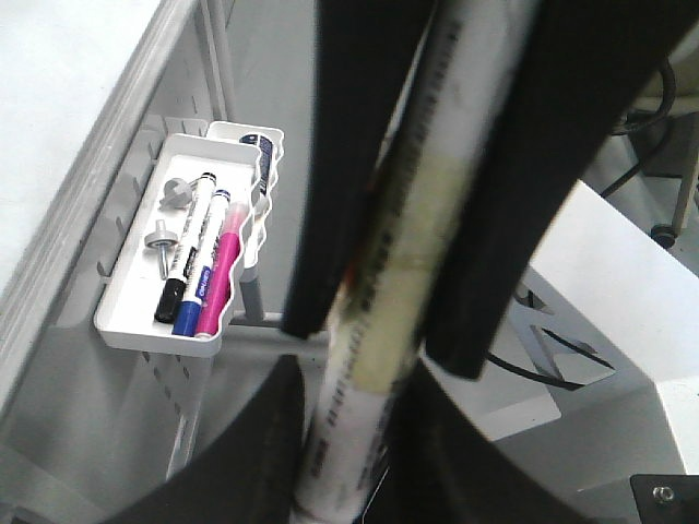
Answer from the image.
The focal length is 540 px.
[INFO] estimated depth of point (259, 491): 3.3 inches
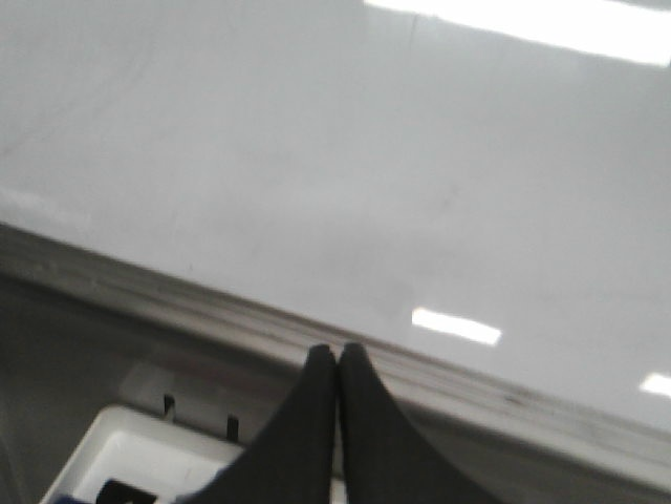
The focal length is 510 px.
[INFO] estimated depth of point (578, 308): 7.6 inches
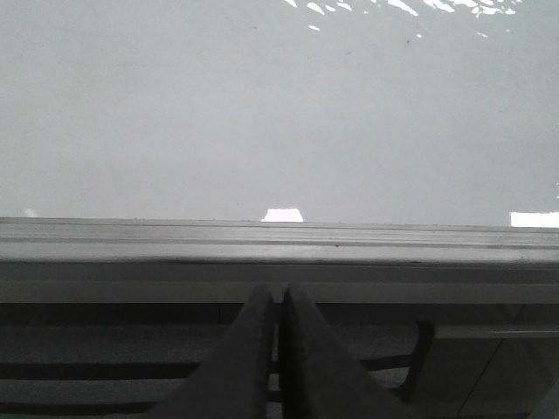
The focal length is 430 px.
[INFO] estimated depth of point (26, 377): 12.0 inches
